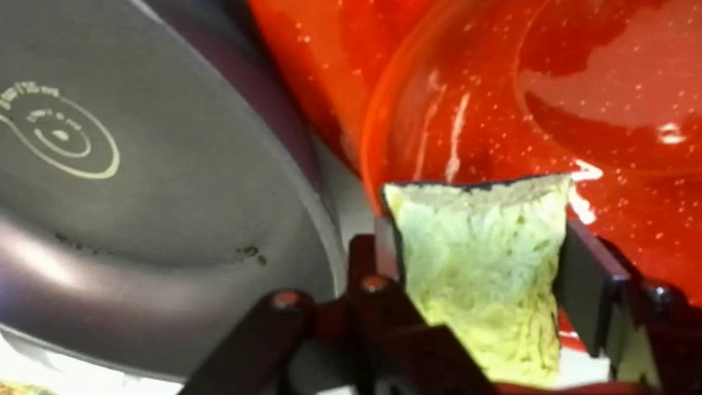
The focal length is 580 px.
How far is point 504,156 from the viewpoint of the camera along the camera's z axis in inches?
8.25

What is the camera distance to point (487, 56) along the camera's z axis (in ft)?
0.61

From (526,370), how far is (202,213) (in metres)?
0.20

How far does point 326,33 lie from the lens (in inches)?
7.50

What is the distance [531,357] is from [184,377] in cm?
24.2

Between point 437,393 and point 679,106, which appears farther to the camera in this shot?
point 679,106

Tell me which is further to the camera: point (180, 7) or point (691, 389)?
point (180, 7)

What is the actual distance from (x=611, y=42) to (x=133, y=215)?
25.7cm

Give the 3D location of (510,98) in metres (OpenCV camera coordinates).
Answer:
(0.055, -0.034, 0.198)

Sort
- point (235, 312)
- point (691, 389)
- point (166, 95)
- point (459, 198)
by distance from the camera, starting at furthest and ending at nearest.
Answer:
point (235, 312) > point (166, 95) > point (459, 198) > point (691, 389)

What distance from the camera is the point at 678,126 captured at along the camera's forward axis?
19.3cm

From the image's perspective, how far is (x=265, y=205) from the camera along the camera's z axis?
0.914 ft

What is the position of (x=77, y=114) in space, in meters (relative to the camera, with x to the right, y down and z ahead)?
(-0.126, -0.039, 0.269)

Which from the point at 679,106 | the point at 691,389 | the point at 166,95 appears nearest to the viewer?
the point at 691,389

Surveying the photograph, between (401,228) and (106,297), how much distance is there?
0.27m

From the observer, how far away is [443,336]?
101 millimetres

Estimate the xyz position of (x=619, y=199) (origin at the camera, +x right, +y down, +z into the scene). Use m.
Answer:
(0.101, 0.001, 0.214)

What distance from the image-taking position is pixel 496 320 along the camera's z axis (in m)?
0.16

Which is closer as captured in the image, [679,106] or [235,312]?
[679,106]

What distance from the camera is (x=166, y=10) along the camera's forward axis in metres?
0.16

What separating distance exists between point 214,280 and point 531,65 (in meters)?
0.23

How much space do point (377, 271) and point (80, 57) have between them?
6.79 inches

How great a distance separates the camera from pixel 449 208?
0.15 m
